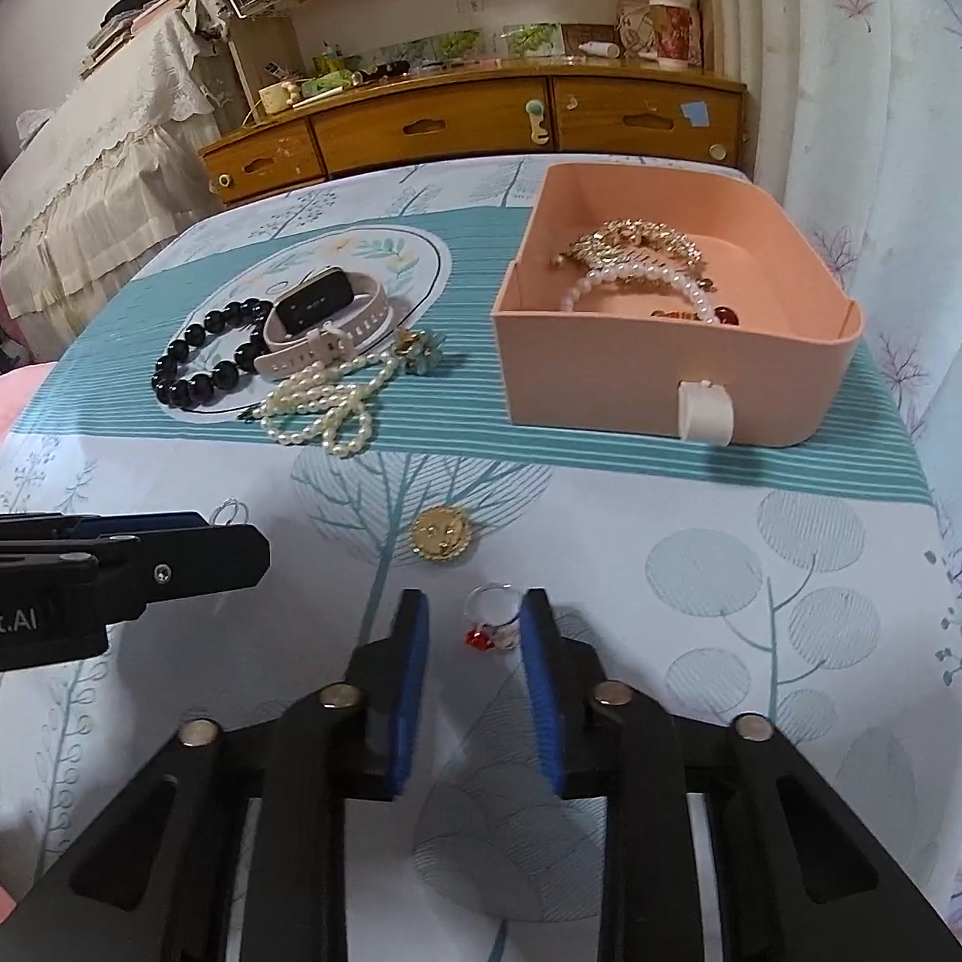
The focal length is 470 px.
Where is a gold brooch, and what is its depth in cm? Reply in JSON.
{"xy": [439, 534], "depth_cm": 14.4}
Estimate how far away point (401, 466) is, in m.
0.169
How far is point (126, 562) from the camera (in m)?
0.085
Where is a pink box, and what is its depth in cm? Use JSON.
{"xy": [610, 367], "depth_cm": 13.8}
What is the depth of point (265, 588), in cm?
14.9
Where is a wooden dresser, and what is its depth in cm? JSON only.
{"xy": [537, 104], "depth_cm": 62.0}
